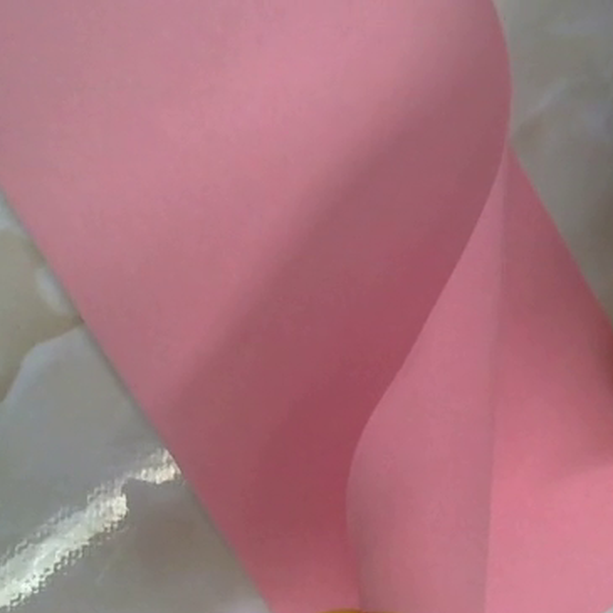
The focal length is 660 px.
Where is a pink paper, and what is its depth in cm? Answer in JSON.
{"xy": [277, 202], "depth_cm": 13.4}
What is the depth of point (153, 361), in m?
0.132
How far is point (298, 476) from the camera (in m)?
0.138
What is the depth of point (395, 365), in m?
0.140
